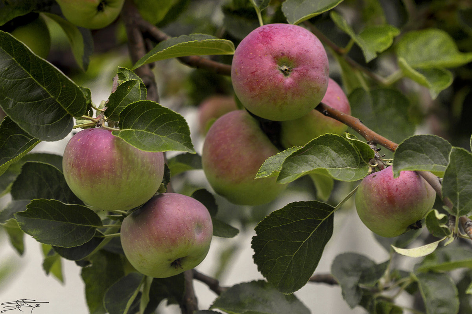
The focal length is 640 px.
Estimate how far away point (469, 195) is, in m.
0.403
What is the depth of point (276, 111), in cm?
45.5
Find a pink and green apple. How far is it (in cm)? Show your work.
Location: (110, 170)
Edges: (64, 155), (158, 187)
Apparent size = √((158 - 64)² + (187 - 155)²) = 99 px
Real size ≈ 6.4 cm
Distance from the camera = focal length · real size / apparent size = 640 · 6.4 / 99 = 41.4 cm
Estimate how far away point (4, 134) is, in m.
0.425
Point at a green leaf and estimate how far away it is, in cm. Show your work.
Location: (187, 48)
Edges: (135, 64), (232, 42)
Apparent size = √((232 - 135)² + (64 - 42)²) = 99 px
Real size ≈ 7.4 cm
Distance from the camera = focal length · real size / apparent size = 640 · 7.4 / 99 = 47.8 cm
